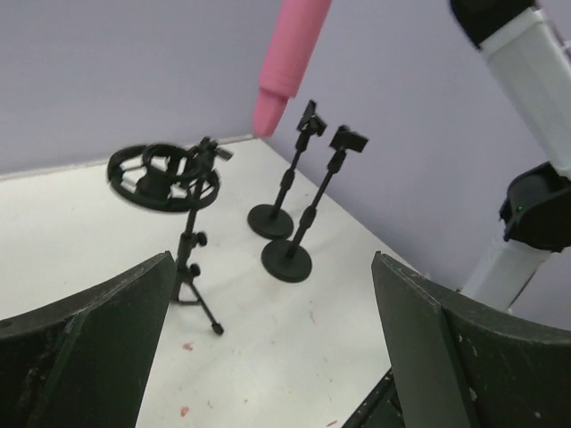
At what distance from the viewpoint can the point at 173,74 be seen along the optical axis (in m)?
0.789

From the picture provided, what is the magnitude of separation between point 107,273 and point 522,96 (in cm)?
61.8

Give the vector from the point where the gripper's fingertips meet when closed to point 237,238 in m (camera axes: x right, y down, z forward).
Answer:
(-0.099, 0.024, 0.591)

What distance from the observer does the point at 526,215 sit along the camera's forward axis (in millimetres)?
377

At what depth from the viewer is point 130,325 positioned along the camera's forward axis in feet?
0.356

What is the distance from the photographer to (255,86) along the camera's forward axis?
100.3 cm

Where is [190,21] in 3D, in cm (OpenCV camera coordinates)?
(-20.7, -41.7, 73.5)

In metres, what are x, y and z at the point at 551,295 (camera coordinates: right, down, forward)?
(0.561, 0.164, 0.733)

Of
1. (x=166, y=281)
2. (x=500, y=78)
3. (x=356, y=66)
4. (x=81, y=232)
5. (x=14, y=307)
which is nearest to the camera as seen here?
(x=166, y=281)

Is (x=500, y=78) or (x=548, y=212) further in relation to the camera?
(x=548, y=212)

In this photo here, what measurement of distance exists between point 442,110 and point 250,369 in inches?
26.04

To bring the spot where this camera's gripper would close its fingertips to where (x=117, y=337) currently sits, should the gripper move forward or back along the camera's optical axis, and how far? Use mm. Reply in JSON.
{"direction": "back", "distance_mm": 49}

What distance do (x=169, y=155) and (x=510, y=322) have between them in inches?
12.43

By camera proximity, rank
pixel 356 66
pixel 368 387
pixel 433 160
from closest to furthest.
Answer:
pixel 368 387 → pixel 433 160 → pixel 356 66

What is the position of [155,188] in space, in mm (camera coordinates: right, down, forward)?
(-110, -25, 291)

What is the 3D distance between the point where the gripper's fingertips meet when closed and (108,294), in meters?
0.068

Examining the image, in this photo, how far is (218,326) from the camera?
55.3 cm

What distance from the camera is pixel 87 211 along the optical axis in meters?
0.659

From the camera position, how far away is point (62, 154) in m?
0.723

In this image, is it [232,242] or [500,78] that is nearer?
[500,78]

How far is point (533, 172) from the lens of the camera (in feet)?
1.385

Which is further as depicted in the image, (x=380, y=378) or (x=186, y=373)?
(x=380, y=378)

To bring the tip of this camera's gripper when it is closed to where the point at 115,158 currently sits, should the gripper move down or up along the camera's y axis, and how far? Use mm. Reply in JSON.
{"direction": "up", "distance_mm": 71}

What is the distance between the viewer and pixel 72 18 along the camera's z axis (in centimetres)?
58.3

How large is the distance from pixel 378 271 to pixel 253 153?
921mm

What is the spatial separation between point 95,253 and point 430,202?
72.7 cm

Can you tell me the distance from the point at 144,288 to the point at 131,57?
0.724m
